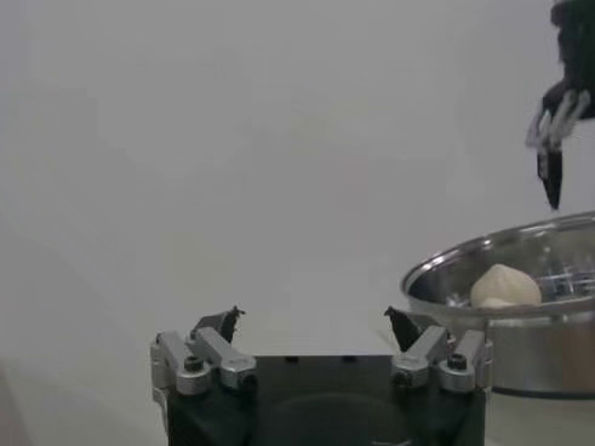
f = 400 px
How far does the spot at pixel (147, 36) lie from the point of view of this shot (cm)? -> About 62.7 cm from the camera.
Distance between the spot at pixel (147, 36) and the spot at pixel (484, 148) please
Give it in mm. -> 590 mm or so.
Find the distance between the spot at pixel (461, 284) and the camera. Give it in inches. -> It's 19.4 in away.
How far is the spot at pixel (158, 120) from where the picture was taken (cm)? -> The depth is 63.7 cm.
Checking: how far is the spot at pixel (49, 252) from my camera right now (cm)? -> Somewhere near 63.5 cm.
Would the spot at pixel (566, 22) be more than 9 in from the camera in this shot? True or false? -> true
